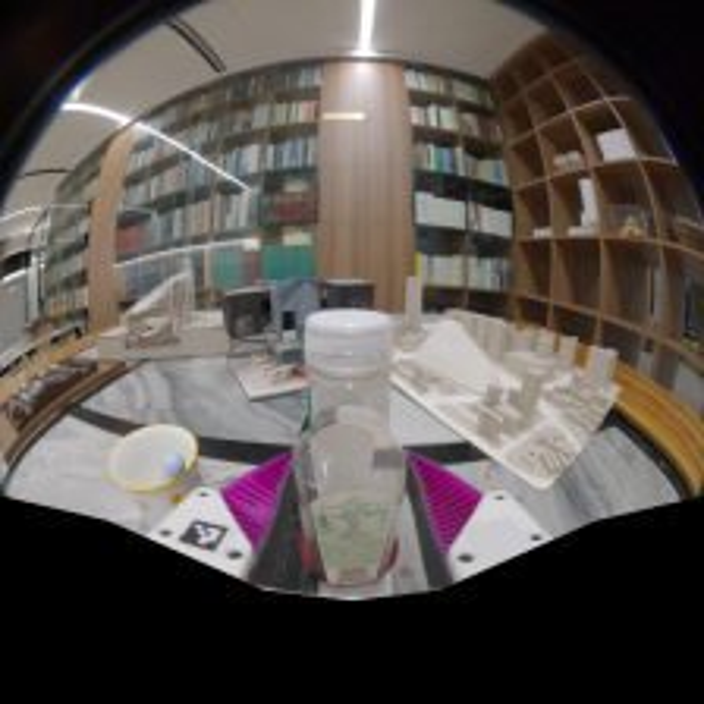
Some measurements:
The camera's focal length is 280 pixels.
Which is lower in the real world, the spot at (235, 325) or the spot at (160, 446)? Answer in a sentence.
The one that's lower is the spot at (160, 446).
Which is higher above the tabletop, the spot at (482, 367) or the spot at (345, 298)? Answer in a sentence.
The one that's higher is the spot at (345, 298).
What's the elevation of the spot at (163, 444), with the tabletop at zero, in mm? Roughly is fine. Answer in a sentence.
Measured up from the tabletop, the spot at (163, 444) is at 73 mm.
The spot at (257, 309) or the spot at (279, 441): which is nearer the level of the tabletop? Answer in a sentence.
The one that's lower is the spot at (279, 441).
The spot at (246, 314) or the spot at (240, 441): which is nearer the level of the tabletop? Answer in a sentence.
The one that's lower is the spot at (240, 441).
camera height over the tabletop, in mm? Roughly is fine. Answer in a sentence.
The camera is 233 mm above the tabletop.
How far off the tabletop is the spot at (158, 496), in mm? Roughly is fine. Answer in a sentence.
Relative to the tabletop, the height of the spot at (158, 496) is 80 mm.
